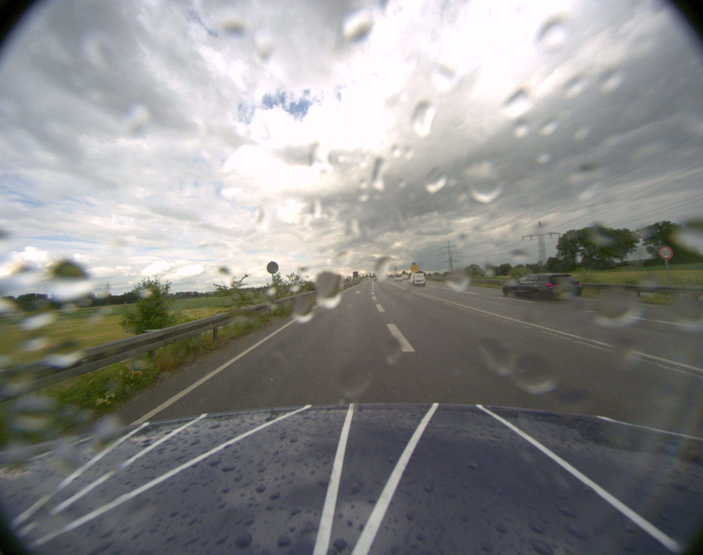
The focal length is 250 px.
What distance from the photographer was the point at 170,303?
1423 cm

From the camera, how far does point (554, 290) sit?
1209cm

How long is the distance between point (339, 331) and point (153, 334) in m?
11.8

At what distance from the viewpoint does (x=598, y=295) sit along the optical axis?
1039 centimetres

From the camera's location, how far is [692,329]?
259 inches

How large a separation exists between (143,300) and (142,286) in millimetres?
844

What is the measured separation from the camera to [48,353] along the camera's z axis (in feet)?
67.8

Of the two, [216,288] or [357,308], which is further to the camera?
[216,288]

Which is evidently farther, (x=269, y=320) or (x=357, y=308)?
(x=357, y=308)

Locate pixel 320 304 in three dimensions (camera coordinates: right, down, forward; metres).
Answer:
(-2.07, 1.57, 15.92)

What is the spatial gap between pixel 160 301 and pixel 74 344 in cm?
2085

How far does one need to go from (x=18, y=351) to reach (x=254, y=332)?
3255 centimetres

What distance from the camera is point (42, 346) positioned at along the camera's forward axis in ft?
82.3

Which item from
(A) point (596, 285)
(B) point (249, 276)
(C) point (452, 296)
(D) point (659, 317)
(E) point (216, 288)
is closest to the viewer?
(D) point (659, 317)

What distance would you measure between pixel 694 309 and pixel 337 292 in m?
24.3

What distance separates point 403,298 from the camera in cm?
1776

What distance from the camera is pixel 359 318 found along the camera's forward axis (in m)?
10.1

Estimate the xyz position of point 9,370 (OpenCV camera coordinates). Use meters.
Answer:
(-23.43, 6.14, 16.86)

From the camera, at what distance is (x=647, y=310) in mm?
9619

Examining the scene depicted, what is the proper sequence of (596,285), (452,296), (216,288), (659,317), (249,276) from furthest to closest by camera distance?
(249,276) → (216,288) → (452,296) → (596,285) → (659,317)

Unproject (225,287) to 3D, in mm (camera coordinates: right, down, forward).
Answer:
(-11845, 707, 23009)

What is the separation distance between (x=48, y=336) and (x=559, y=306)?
53.4 meters

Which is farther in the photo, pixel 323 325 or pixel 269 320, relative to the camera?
pixel 269 320
